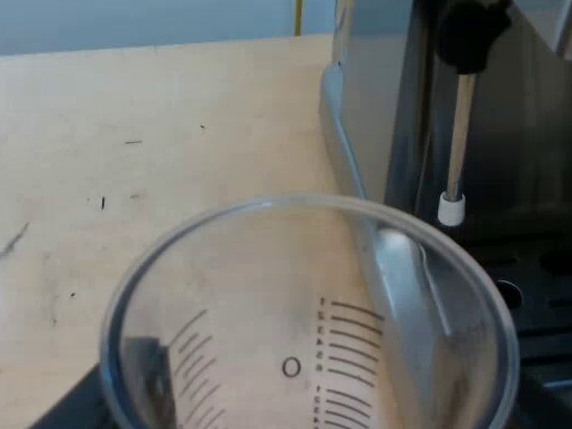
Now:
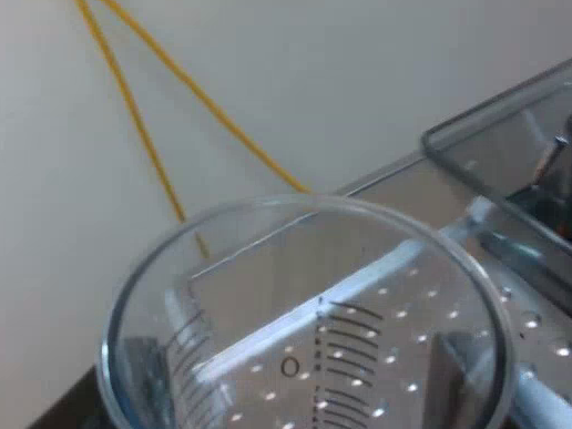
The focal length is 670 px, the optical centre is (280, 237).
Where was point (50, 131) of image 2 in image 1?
out of view
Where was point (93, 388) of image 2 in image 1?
on the gripper
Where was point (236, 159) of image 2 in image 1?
out of view
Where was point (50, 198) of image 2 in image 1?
out of view
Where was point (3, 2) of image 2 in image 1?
out of view
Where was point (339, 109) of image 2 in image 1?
out of view
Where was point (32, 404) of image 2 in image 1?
[79, 32]
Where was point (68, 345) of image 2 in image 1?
out of view
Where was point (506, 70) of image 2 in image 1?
out of view
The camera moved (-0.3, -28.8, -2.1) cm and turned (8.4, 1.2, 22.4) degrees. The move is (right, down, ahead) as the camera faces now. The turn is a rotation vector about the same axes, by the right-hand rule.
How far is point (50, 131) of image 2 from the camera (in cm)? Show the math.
Same point in image 1: out of view, so can't triangulate
Depth ≈ 88.9 cm
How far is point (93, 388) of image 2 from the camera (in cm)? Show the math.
Same point in image 1: it moves with the camera, so can't triangulate
Depth ≈ 9.6 cm
